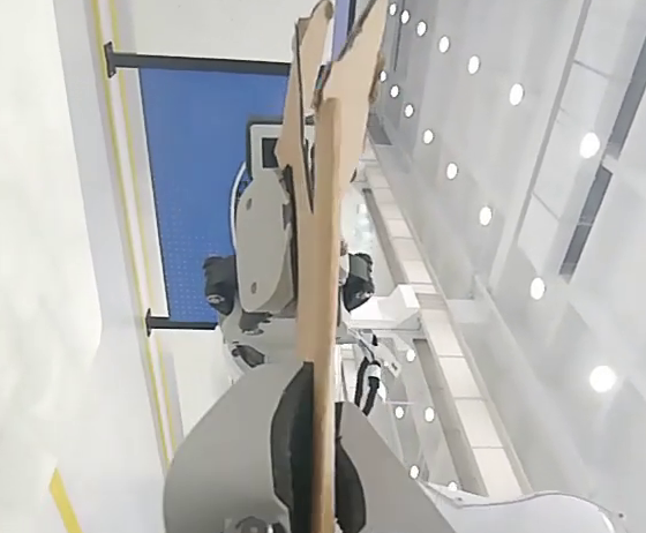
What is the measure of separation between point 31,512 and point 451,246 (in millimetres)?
7148

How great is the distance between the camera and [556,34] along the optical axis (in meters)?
5.833

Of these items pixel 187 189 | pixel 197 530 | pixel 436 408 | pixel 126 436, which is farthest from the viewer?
pixel 436 408

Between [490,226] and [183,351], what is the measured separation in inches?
169.75

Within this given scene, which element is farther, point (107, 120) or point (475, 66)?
point (475, 66)

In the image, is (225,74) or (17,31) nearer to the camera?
(17,31)

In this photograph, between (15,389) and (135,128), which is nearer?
(15,389)

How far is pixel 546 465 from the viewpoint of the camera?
5086 millimetres

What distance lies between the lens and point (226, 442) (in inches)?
4.01

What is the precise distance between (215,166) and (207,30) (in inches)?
24.89

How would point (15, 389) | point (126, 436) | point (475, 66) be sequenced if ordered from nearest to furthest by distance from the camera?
point (15, 389)
point (126, 436)
point (475, 66)

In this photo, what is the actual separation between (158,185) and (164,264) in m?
0.487

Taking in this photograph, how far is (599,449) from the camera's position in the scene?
481.2 centimetres

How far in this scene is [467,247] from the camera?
23.676 feet

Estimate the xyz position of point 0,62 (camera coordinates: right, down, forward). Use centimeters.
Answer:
(-22.8, -14.2, 42.8)

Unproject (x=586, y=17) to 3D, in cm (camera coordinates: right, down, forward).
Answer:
(238.5, -221.5, 555.3)

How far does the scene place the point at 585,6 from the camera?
5.537 metres

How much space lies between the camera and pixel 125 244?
3208 millimetres

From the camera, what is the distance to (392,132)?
8.351 m

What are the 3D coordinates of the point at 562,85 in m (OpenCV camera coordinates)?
(2.309, -1.710, 5.820)

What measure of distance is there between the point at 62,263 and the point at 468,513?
0.516 meters

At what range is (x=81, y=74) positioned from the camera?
261.2 centimetres

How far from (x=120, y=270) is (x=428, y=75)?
584.1cm
